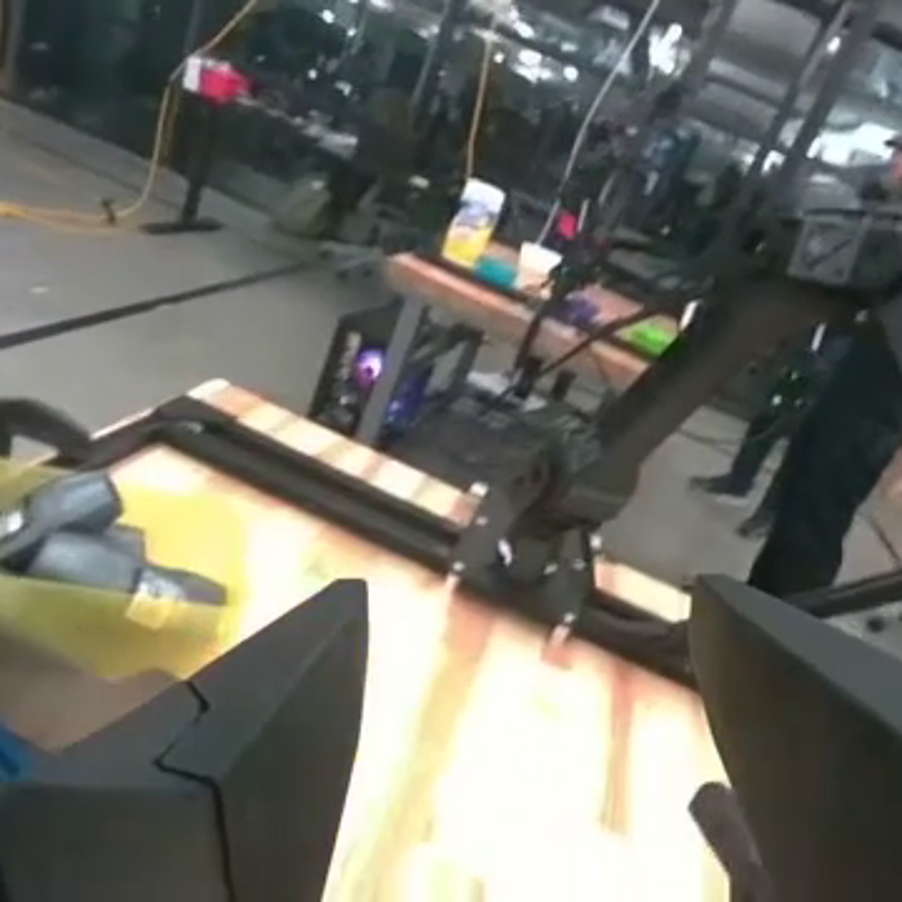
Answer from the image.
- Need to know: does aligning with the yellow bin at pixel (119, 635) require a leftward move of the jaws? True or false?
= True.
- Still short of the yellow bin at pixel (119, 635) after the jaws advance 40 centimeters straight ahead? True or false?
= False.
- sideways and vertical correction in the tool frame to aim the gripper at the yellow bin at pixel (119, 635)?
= 21.6 centimeters to the left, then 20.4 centimeters down.
